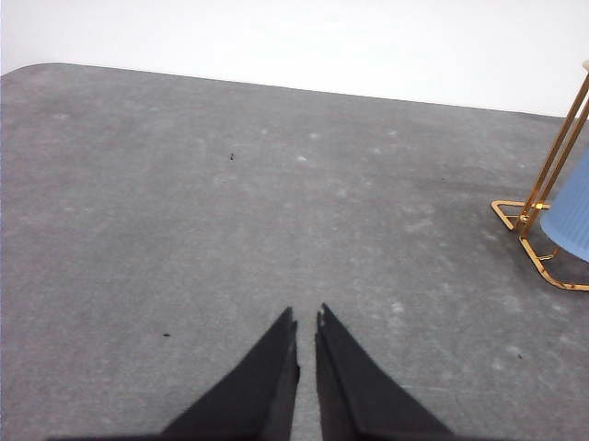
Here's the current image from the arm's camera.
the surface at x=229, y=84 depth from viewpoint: 68.2 centimeters
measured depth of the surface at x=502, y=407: 23.5 centimeters
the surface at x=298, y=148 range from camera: 50.1 centimeters
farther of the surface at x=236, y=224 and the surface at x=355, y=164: the surface at x=355, y=164
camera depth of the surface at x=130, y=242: 31.9 centimeters
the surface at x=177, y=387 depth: 22.3 centimeters
